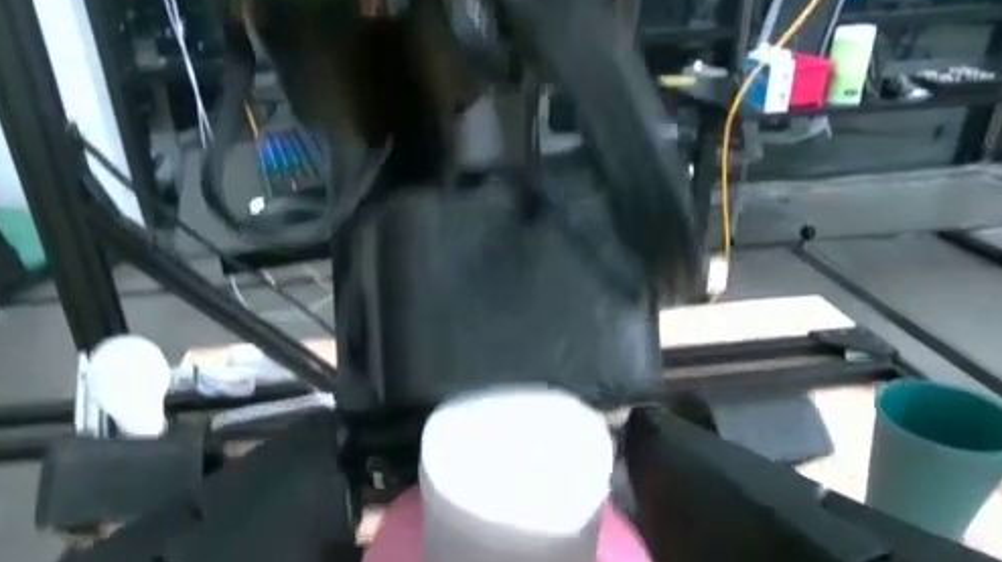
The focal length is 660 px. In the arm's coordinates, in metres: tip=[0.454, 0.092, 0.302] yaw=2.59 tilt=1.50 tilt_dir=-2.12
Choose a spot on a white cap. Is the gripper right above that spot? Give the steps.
White cap: pixel (514, 475)
Where the gripper would land: (494, 429)
Error right in the picture ≈ 0.002 m
Error up in the picture ≈ -0.014 m
Picture right, in the arm's axes = (cos(yaw), sin(yaw)) = (cos(2.59), sin(2.59)) = (-0.852, 0.524)
Picture up, in the arm's axes = (-sin(yaw), cos(yaw)) = (-0.524, -0.852)
Move = error right · picture right + error up · picture up = 0.002 · (-0.852, 0.524) + (-0.014) · (-0.524, -0.852) = (0.006, 0.013) m
New position = tip + move = (0.454, 0.092) + (0.006, 0.013) = (0.460, 0.105) m
Length of the move = √(0.006² + 0.013²) = 0.014 m
Lined up (within 0.02 m)? 0.014 < 0.02, so yes
